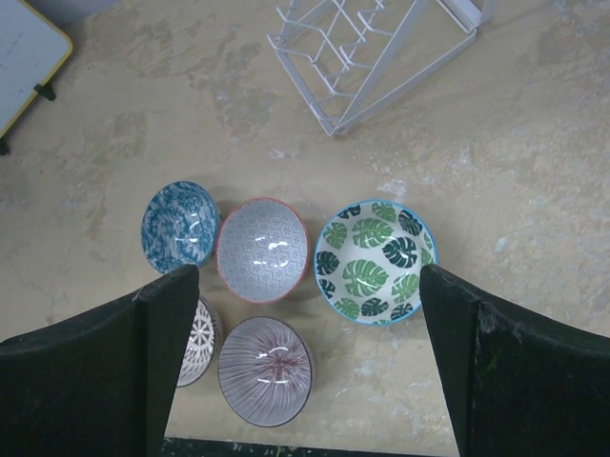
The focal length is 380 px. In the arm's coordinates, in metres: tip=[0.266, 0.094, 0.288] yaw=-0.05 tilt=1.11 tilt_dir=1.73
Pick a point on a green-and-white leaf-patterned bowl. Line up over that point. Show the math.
Green-and-white leaf-patterned bowl: at (374, 248)
Where the gripper would land: (406, 288)
Gap right in the image ≈ -0.035 m
Gap up in the image ≈ 0.044 m
Image right, in the arm's axes = (cos(yaw), sin(yaw)) = (cos(-0.05), sin(-0.05)) = (0.999, -0.050)
Image up, in the arm's axes = (-sin(yaw), cos(yaw)) = (0.050, 0.999)
Move = gap right × image right + gap up × image up = -0.035 × (0.999, -0.050) + 0.044 × (0.050, 0.999) = (-0.033, 0.046) m
Goal = tip + move = (0.266, 0.094) + (-0.033, 0.046) = (0.233, 0.140) m
Distance to move = √((-0.033)² + 0.046²) = 0.057 m
Lined up to begin with (within 0.02 m)? 0.057 ≥ 0.02, so no
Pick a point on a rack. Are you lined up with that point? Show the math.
Rack: at (348, 40)
Where the gripper would land: (406, 288)
Gap right in the image ≈ -0.058 m
Gap up in the image ≈ 0.307 m
Image right, in the arm's axes = (cos(yaw), sin(yaw)) = (cos(-0.05), sin(-0.05)) = (0.999, -0.050)
Image up, in the arm's axes = (-sin(yaw), cos(yaw)) = (0.050, 0.999)
Move = gap right × image right + gap up × image up = -0.058 × (0.999, -0.050) + 0.307 × (0.050, 0.999) = (-0.043, 0.310) m
Goal = tip + move = (0.266, 0.094) + (-0.043, 0.310) = (0.223, 0.404) m
Distance to move = √((-0.043)² + 0.310²) = 0.313 m
Lined up (within 0.02 m)? 0.313 ≥ 0.02, so no
